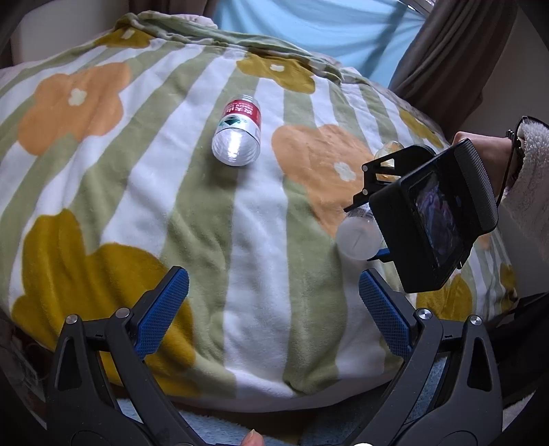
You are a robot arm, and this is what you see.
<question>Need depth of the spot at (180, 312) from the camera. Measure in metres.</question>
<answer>0.166 m.</answer>
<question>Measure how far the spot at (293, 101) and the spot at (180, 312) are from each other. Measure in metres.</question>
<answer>0.477 m.</answer>
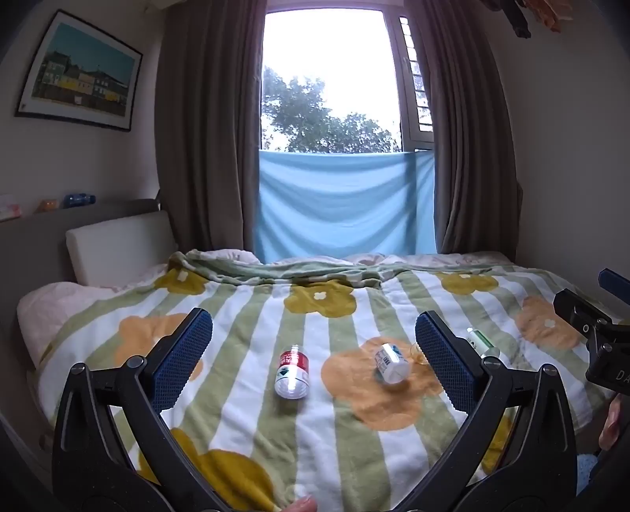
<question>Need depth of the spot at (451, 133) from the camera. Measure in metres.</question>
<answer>1.108 m.</answer>
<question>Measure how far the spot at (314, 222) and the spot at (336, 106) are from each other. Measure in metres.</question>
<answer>0.725 m.</answer>
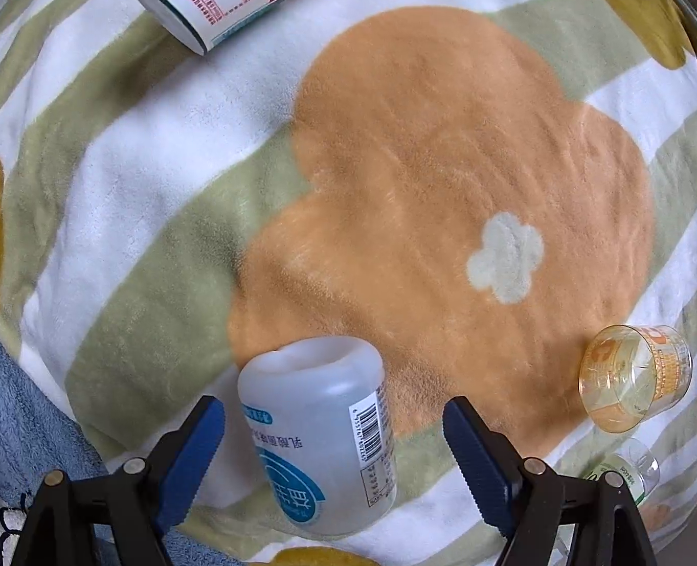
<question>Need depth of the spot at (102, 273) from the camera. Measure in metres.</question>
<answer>0.130 m.</answer>
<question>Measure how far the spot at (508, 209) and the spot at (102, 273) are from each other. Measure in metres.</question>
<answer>0.214 m.</answer>
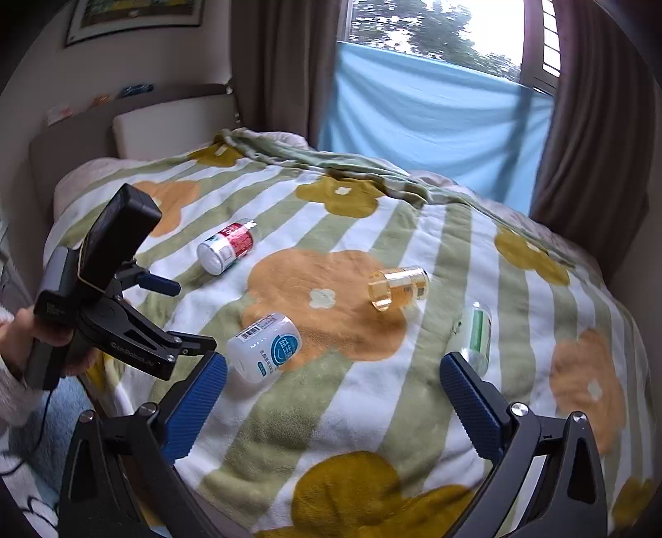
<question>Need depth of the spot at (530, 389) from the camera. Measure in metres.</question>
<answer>0.280 m.</answer>
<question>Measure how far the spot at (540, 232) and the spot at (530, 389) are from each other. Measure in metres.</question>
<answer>0.735 m.</answer>
